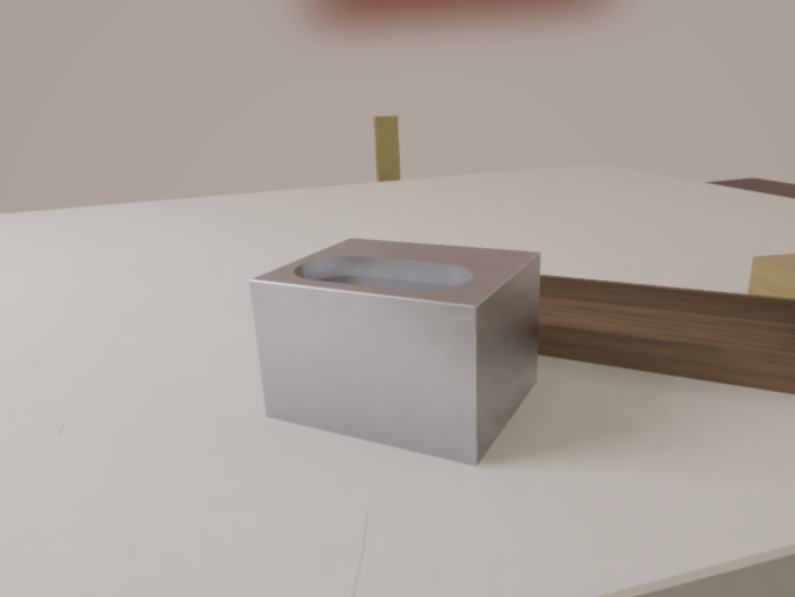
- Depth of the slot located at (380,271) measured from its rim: 0.01 m
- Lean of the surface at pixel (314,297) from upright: 0°
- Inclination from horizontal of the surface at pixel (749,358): 90°
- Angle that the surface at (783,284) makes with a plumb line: 0°
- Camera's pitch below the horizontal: 18°
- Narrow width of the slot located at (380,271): 0.05 m
